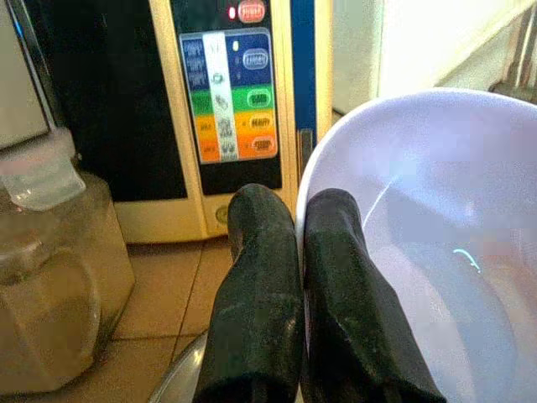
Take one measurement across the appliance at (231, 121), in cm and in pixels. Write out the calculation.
True size ~ 22.1 cm
Opposite edges: (65, 121), (331, 121)
Size in pixels = 331 - 65 = 266 px
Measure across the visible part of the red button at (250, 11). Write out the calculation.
True size ~ 1.9 cm
Opposite edges: (238, 11), (264, 11)
Size in pixels = 264 - 238 = 26 px
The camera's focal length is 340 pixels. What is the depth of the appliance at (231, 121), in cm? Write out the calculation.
Distance = focal length * true size / size in pixels = 340 * 22.1 / 266 = 28.2 cm
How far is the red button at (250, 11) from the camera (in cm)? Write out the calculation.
Distance = focal length * true size / size in pixels = 340 * 1.9 / 26 = 24.8 cm
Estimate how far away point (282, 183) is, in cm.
30.7
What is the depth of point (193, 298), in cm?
28.1
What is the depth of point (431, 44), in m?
0.42
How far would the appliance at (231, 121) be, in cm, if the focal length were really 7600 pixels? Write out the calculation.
Distance = focal length * true size / size in pixels = 7600 * 22.1 / 266 = 631.4 cm
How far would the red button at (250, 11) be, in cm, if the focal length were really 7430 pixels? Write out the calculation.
Distance = focal length * true size / size in pixels = 7430 * 1.9 / 26 = 543.0 cm
